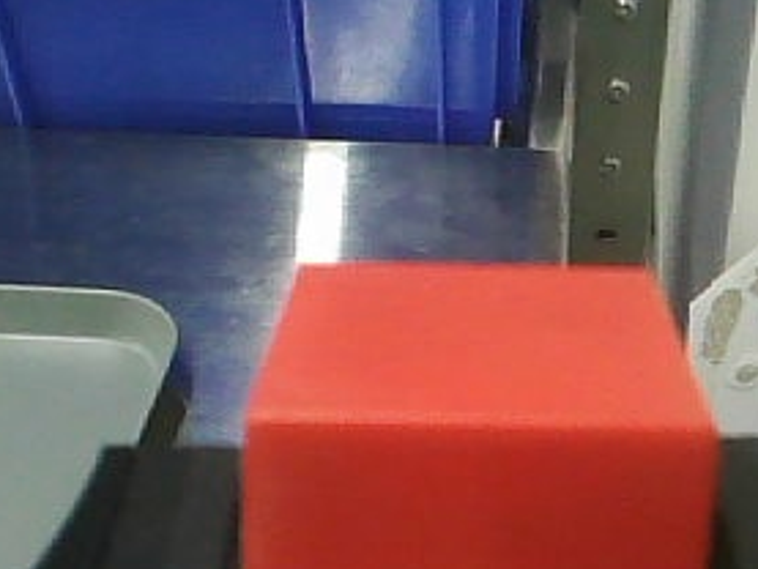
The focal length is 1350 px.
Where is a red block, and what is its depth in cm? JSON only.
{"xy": [482, 452], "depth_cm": 9.1}
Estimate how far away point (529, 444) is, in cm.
9.1
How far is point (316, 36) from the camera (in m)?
0.599
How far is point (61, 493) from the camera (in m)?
0.420
